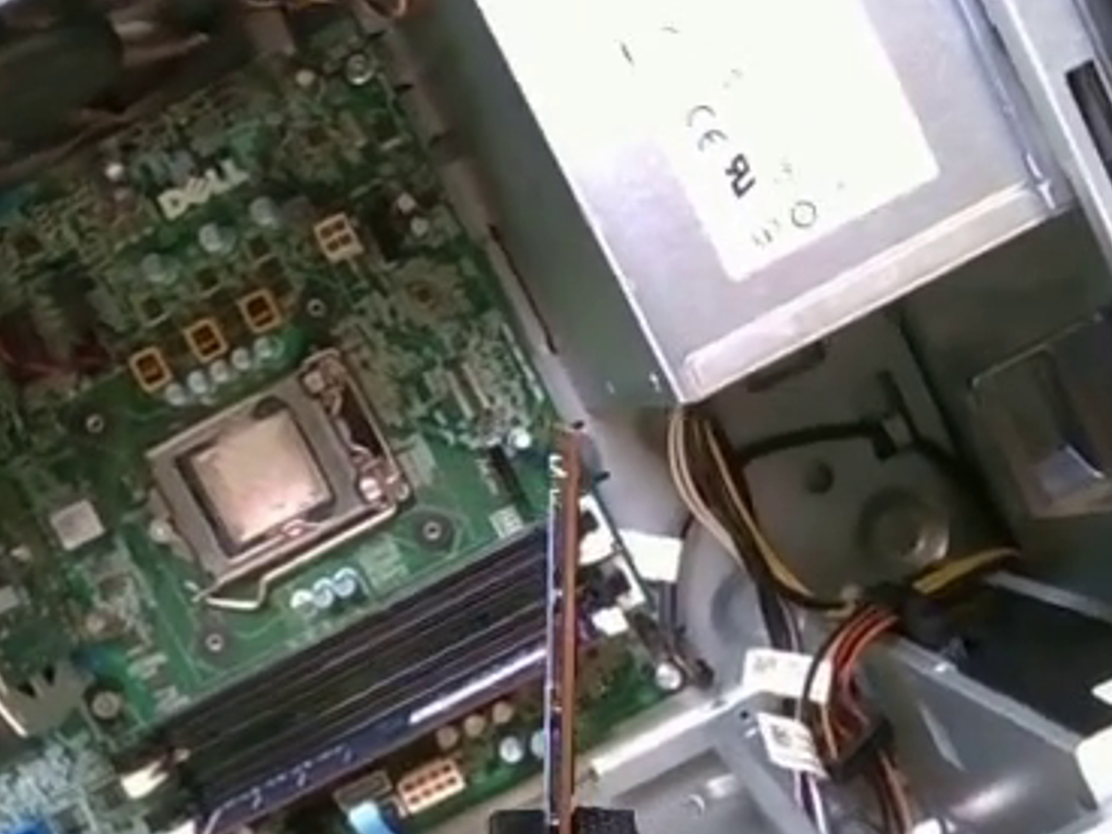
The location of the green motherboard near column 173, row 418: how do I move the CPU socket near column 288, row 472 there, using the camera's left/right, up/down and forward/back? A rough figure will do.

left by 35 millimeters, up by 16 millimeters, forward by 2 millimeters

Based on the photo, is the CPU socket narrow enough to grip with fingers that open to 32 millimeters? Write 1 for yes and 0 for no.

0

